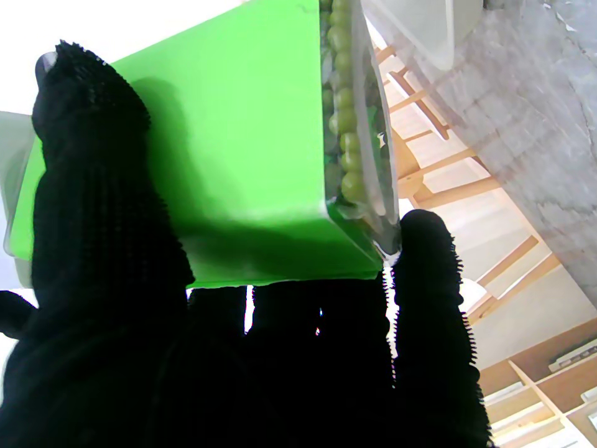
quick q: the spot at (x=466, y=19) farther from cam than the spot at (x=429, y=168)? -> no
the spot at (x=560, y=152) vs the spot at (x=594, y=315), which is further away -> the spot at (x=594, y=315)
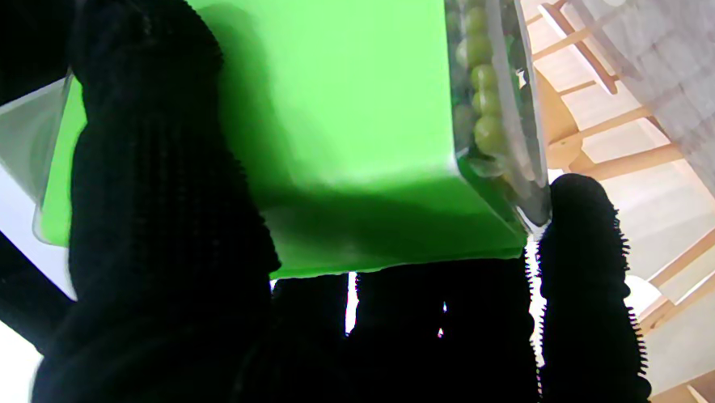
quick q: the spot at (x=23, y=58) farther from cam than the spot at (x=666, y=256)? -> no
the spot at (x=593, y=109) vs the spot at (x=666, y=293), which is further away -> the spot at (x=593, y=109)
